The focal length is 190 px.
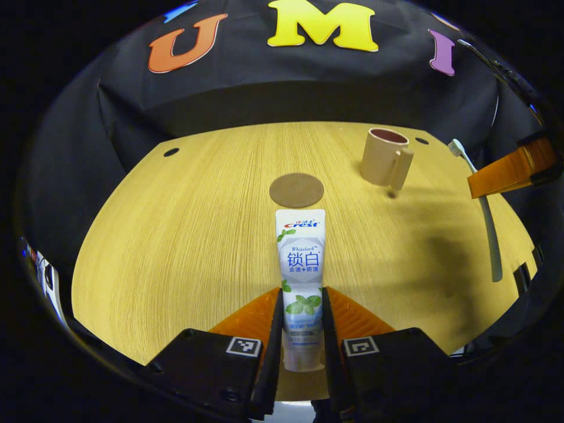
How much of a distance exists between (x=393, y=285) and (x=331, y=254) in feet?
0.27

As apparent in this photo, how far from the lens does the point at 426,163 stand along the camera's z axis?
33.0cm

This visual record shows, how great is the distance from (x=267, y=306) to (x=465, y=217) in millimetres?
353

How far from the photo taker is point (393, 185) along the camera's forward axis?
24.0 cm

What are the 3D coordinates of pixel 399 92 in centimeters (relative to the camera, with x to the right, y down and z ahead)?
(37.9, -47.3, 41.4)

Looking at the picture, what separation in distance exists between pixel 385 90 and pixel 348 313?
0.69m

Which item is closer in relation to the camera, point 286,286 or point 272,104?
point 286,286

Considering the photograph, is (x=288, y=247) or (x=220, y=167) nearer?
(x=288, y=247)

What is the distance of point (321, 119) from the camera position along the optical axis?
1.744ft

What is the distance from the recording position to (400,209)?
23.8 centimetres

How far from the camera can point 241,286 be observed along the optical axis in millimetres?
180

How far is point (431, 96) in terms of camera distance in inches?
15.29

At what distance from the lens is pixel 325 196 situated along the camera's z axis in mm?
269

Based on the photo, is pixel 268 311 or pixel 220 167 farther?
pixel 220 167

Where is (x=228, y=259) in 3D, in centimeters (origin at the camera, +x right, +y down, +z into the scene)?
(-6.4, 6.3, 20.6)

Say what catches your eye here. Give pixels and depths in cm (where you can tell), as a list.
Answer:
- round brown coaster [296, 190]: 28.1 cm
- cup [380, 156]: 24.6 cm
- toothbrush [483, 205]
- white toothpaste tube [300, 252]: 12.2 cm

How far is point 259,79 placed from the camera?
42.1 centimetres
